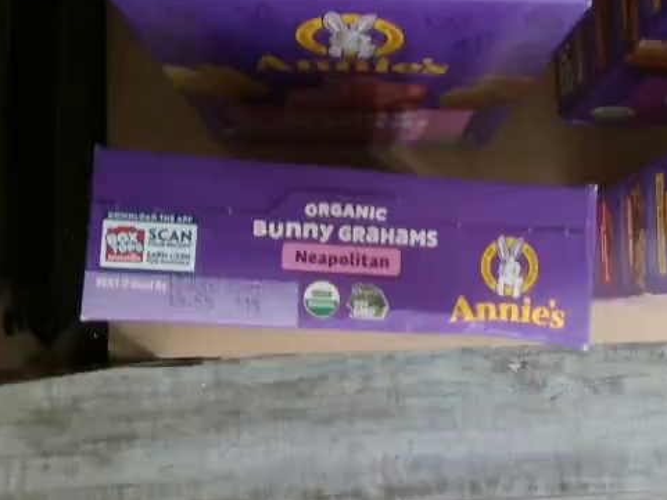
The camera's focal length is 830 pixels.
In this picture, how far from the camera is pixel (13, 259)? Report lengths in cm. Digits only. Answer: 36.5
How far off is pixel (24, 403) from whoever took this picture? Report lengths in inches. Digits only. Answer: 19.8
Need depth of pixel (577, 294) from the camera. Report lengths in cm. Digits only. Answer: 22.3
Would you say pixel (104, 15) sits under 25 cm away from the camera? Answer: No.
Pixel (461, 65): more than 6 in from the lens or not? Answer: Yes.
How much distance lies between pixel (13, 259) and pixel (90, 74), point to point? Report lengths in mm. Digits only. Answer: 101
